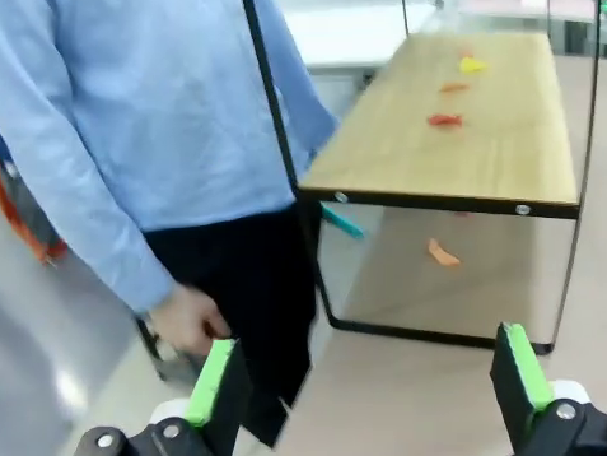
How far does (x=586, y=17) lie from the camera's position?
1321mm

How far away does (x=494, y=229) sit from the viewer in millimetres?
495

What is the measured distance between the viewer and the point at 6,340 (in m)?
1.783

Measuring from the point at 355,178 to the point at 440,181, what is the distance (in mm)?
63

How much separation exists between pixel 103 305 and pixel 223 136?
158.6 centimetres

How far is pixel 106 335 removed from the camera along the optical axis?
1.692 m

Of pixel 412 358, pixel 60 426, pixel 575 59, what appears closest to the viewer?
pixel 412 358

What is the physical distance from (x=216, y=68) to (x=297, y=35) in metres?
0.930

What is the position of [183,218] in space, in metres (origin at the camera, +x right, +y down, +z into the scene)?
(-0.144, -0.011, 0.538)

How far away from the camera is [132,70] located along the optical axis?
447mm

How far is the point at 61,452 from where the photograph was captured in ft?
4.234

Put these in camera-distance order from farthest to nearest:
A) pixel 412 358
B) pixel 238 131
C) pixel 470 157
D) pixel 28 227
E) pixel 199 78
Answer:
pixel 28 227, pixel 238 131, pixel 199 78, pixel 412 358, pixel 470 157

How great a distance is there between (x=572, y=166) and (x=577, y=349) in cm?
16.9

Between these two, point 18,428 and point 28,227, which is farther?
point 28,227

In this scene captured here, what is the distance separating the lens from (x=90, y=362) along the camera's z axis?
1.592m

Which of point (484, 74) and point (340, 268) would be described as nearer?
point (484, 74)

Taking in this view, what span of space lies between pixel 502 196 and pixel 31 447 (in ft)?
5.649

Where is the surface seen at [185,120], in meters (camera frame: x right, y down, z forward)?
(-0.133, -0.119, 0.493)

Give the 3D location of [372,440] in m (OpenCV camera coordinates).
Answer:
(0.052, 0.168, 0.335)

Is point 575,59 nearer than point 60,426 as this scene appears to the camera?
Yes

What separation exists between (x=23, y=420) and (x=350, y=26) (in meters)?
1.809

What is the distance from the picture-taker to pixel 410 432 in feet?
1.088

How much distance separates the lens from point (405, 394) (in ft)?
1.189
